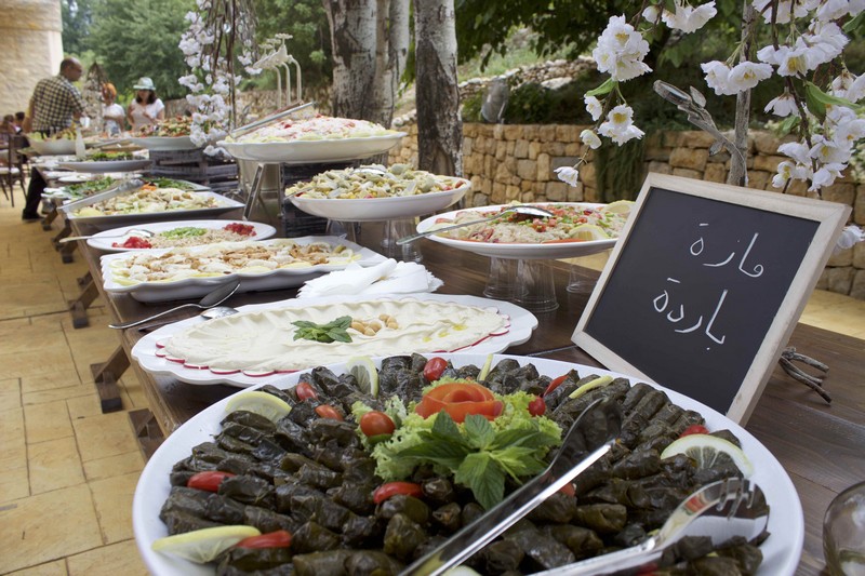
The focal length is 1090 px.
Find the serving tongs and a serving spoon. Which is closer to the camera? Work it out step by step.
Serving tongs: at (687, 519), depth: about 75.0 cm
Serving spoon: at (490, 218), depth: about 158.0 cm
Comparison: 75.0 < 158.0
Closer to the camera: serving tongs
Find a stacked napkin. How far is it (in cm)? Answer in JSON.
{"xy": [372, 280], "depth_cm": 146.6}
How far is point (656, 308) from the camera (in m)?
1.147
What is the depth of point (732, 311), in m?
1.058
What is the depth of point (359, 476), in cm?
85.9
